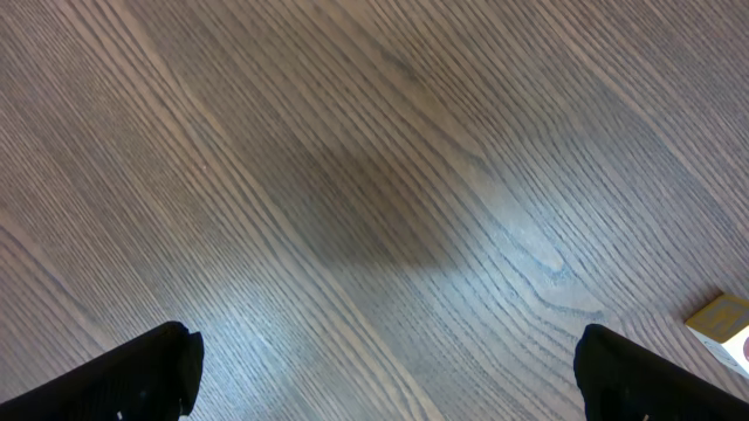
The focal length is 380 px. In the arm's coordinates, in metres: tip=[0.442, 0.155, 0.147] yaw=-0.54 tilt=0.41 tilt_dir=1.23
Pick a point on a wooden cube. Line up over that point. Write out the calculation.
Wooden cube: at (719, 325)
Going straight down, the gripper lands at: (395, 250)
Offset right in the image ≈ 0.182 m
Offset up in the image ≈ -0.035 m
Image right, in the arm's axes = (cos(yaw), sin(yaw)) = (cos(-0.54), sin(-0.54)) = (0.858, -0.514)
Image up, in the arm's axes = (-sin(yaw), cos(yaw)) = (0.514, 0.858)
Move = offset right · image right + offset up · image up = 0.182 · (0.858, -0.514) + (-0.035) · (0.514, 0.858) = (0.138, -0.124) m
Goal = tip + move = (0.442, 0.155) + (0.138, -0.124) = (0.580, 0.031) m
Length of the move = √(0.138² + (-0.124)²) = 0.186 m
Lined up to begin with (within 0.02 m)? 0.186 ≥ 0.02, so no
